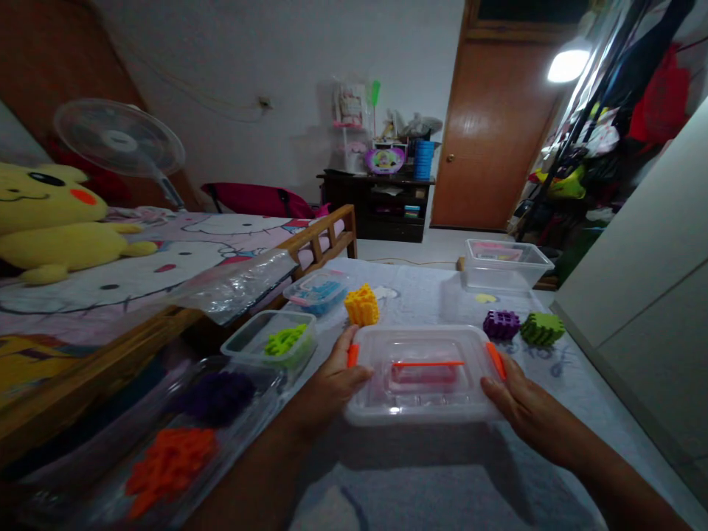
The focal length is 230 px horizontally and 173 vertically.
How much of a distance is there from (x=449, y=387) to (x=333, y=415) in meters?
0.128

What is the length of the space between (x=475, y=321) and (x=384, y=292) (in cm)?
23.2

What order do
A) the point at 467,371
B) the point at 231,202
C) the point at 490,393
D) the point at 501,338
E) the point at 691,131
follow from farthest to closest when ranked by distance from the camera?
the point at 231,202, the point at 691,131, the point at 501,338, the point at 467,371, the point at 490,393

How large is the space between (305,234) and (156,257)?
60.3 cm

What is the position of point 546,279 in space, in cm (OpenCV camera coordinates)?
(136.2, 13.7, 136.4)

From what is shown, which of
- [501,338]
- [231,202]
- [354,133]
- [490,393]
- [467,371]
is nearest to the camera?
[490,393]

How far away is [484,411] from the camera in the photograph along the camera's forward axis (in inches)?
8.53

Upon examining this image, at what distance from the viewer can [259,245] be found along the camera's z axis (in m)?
1.072

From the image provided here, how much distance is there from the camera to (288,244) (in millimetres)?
717

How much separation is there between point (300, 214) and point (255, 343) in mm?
1099

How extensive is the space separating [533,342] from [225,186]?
1.597m

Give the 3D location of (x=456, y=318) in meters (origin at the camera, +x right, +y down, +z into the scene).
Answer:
(0.223, 0.155, 0.464)

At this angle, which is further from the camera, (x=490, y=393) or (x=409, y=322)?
(x=409, y=322)

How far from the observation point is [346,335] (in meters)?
0.330

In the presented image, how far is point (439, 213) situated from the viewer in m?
2.523

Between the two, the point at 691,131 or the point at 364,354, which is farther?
the point at 691,131

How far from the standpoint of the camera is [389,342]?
32.3 centimetres

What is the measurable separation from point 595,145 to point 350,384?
75.92 inches

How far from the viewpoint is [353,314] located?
1.481ft

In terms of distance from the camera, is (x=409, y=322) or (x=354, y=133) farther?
(x=354, y=133)

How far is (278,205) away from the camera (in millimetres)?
1356

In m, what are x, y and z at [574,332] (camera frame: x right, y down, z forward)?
(1.073, 0.442, 0.912)

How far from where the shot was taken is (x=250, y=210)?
141.9 cm
